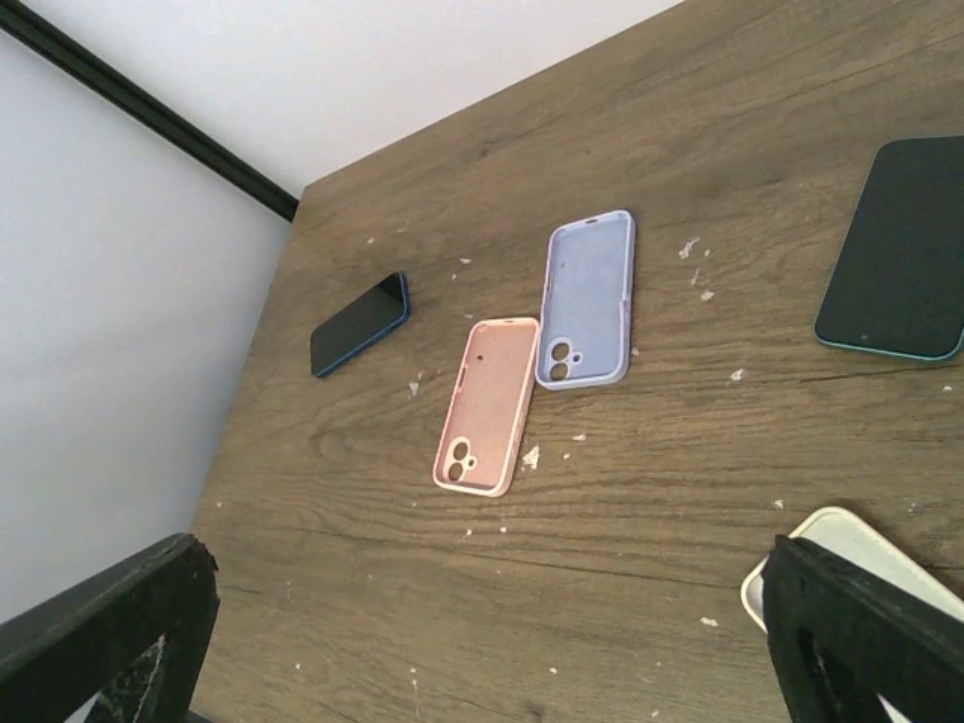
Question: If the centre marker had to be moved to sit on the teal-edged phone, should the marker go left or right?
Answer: right

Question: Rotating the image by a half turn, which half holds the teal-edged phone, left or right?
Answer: left

